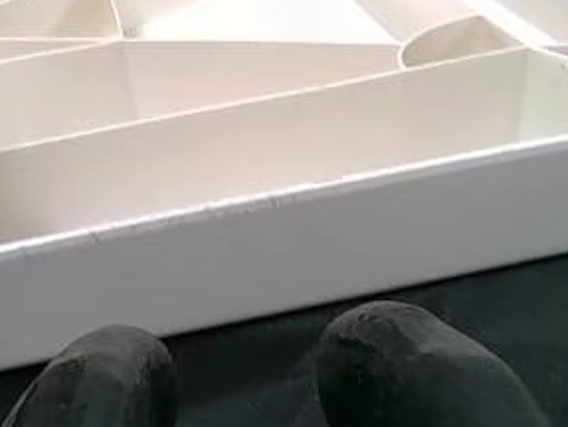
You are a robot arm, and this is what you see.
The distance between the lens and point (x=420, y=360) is 7.9cm.
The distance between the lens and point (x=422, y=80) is 21.2cm.
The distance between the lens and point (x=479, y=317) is 17.5cm.
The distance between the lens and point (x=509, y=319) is 17.4cm.
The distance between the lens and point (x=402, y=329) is 8.7cm.
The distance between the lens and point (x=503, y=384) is 7.5cm.
